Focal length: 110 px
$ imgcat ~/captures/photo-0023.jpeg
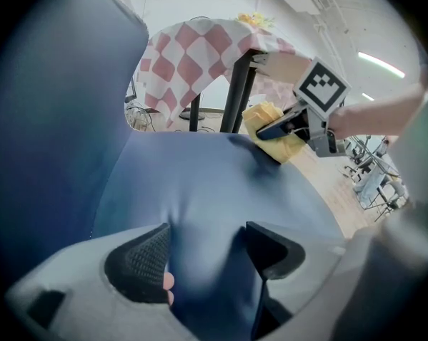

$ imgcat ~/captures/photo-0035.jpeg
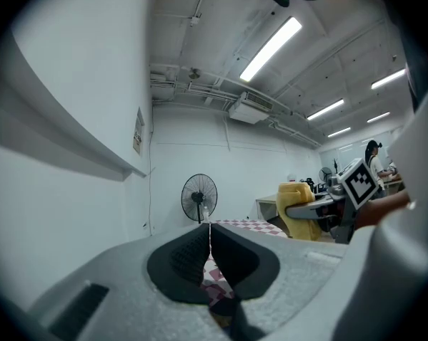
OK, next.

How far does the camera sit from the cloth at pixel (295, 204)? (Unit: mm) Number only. 195
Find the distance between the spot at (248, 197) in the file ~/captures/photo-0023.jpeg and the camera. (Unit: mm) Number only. 150
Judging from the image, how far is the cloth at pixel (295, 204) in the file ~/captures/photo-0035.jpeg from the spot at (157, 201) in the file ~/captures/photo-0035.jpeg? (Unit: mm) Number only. 2054
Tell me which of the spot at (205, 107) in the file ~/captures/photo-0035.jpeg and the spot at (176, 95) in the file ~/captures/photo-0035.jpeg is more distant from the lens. spot at (205, 107) in the file ~/captures/photo-0035.jpeg
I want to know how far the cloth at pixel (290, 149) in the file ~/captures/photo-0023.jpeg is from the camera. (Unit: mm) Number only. 211
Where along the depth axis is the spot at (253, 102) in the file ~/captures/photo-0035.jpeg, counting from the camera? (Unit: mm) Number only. 2083
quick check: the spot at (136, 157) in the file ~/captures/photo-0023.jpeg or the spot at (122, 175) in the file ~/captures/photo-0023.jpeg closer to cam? spot at (122, 175) in the file ~/captures/photo-0023.jpeg
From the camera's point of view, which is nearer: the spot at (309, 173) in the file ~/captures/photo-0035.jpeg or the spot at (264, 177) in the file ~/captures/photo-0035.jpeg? spot at (264, 177) in the file ~/captures/photo-0035.jpeg
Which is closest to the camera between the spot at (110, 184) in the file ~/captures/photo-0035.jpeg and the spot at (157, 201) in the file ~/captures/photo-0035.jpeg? spot at (110, 184) in the file ~/captures/photo-0035.jpeg
